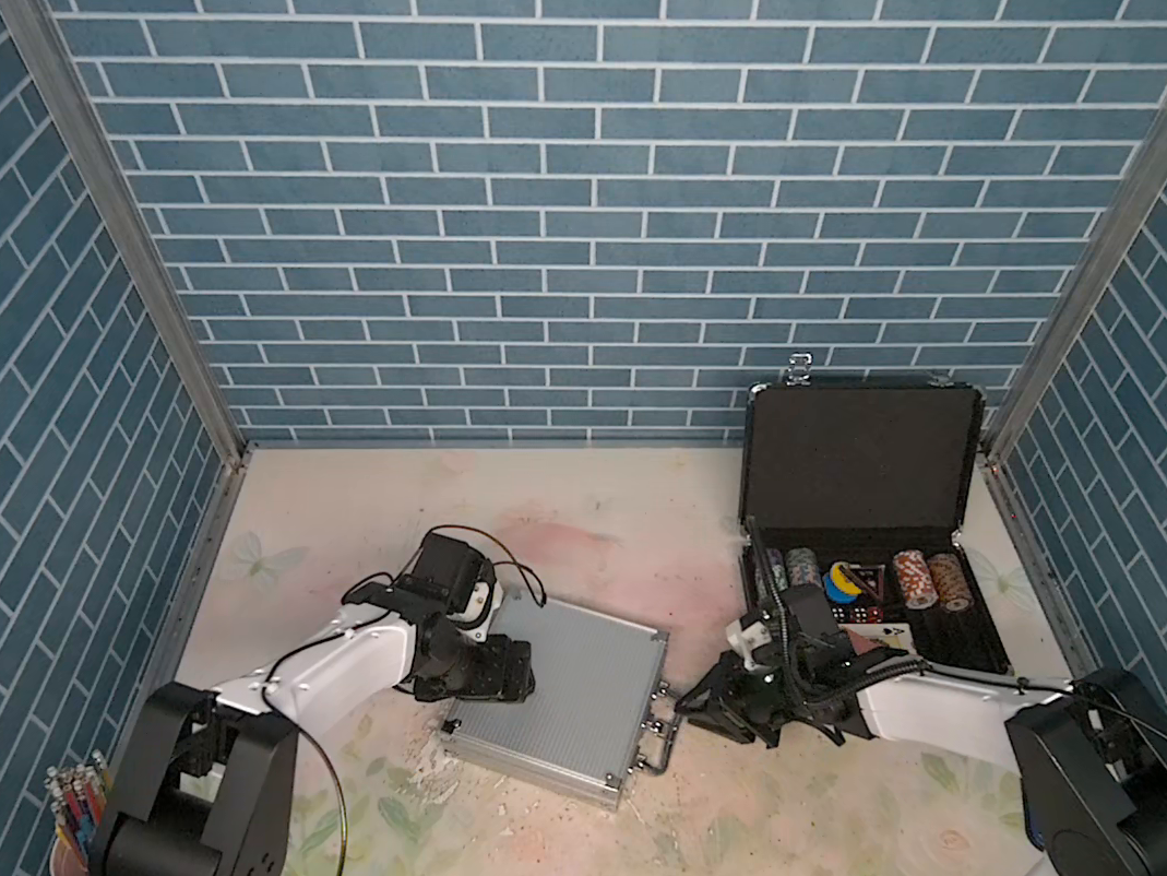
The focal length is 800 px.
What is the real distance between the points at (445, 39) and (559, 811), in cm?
82.3
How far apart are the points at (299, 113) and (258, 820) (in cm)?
76.0
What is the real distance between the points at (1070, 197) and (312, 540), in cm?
106.4
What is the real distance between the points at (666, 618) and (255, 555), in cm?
56.6
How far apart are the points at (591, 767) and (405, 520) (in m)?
0.465
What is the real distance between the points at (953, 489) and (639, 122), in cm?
61.0
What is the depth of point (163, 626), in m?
1.082
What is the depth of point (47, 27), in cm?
80.2
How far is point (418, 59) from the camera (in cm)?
84.2
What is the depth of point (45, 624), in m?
0.839
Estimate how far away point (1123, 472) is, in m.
0.990
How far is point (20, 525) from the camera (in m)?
0.800
